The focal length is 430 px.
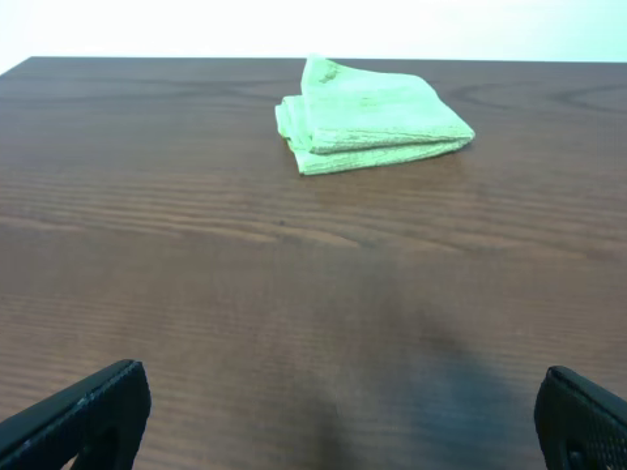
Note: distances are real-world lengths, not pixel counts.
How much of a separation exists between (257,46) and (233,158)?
27.2 centimetres

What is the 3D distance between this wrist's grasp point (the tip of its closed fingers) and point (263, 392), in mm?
154

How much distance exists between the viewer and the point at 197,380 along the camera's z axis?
0.801 feet

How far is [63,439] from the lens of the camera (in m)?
0.071

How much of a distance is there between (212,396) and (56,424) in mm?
178

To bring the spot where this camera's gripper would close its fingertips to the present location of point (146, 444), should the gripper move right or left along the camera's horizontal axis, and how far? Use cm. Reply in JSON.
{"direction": "left", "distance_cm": 9.0}

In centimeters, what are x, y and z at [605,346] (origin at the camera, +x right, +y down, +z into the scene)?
(17.1, 6.5, 23.6)

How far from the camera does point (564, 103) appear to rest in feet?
1.445

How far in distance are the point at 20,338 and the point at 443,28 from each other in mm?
562

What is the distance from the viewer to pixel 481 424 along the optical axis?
212mm

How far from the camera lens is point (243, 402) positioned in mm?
233

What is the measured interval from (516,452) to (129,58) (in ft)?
2.155

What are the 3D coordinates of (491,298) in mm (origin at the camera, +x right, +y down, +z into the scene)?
(116, 41, 268)

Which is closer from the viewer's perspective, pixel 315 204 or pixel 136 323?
pixel 136 323

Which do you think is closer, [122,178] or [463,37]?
[122,178]

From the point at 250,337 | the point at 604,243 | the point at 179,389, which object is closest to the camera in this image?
the point at 179,389

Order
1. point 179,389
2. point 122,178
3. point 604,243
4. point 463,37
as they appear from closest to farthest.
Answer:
point 179,389, point 604,243, point 122,178, point 463,37

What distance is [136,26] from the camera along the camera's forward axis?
0.607 metres

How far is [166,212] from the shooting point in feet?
1.167

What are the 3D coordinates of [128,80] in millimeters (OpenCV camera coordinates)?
(-237, -199, 557)

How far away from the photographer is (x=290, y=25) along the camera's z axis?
0.574 m

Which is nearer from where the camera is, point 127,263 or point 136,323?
point 136,323

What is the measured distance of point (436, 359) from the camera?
24.0 cm

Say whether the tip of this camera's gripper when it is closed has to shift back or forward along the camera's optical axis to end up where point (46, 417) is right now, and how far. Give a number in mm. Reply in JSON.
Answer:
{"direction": "back", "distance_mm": 26}

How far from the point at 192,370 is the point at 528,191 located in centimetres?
28.9

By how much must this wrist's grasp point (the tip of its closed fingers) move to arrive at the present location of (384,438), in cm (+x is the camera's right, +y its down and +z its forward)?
(3.1, 6.9, 11.7)

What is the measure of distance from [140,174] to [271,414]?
26.6cm
